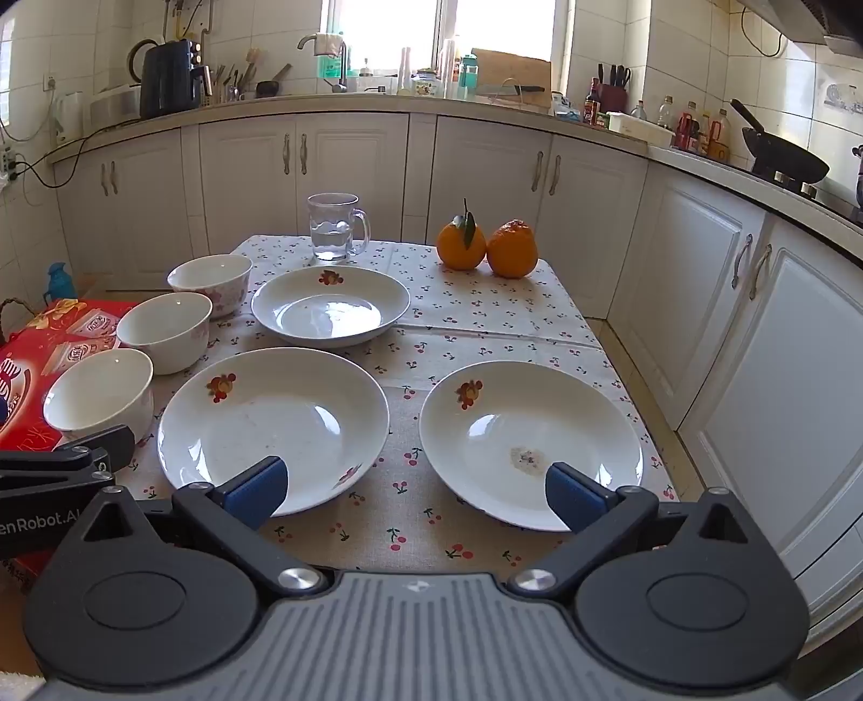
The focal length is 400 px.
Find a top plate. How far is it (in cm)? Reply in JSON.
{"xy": [337, 305], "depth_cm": 48.6}
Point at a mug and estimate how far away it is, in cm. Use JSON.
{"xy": [334, 212], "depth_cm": 56.0}
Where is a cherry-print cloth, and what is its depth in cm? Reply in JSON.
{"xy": [399, 517], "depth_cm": 26.4}
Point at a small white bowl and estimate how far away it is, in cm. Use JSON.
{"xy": [169, 327], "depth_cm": 38.7}
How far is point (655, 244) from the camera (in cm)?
113.8
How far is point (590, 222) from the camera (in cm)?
127.8
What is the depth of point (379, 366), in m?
0.40
